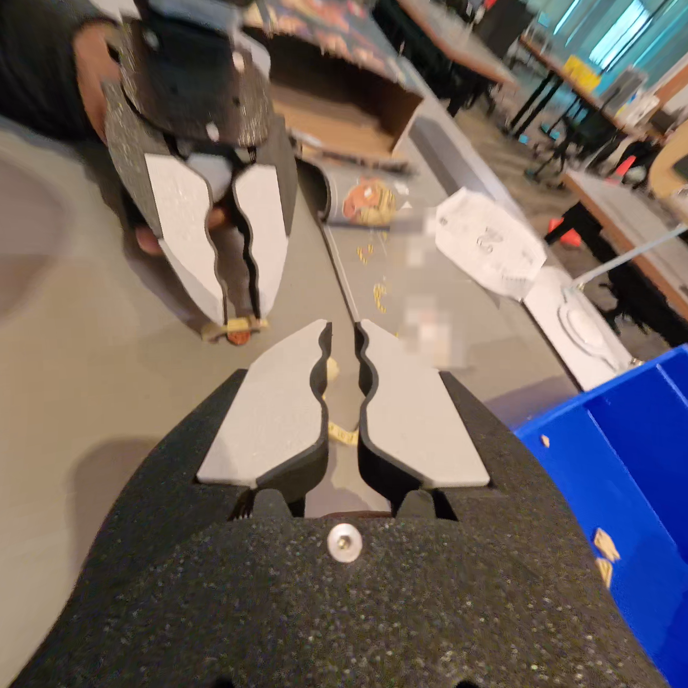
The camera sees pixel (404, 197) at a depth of 32 centimeters.
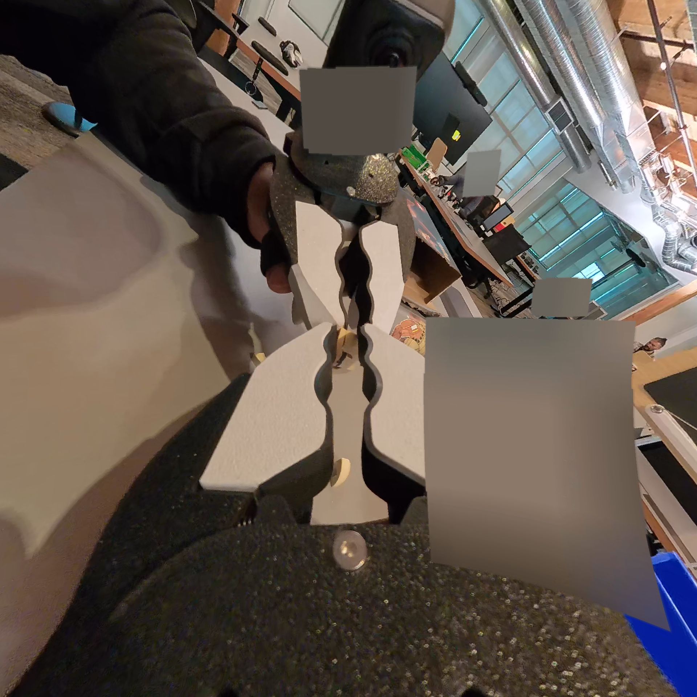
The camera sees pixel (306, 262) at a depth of 15 centimeters.
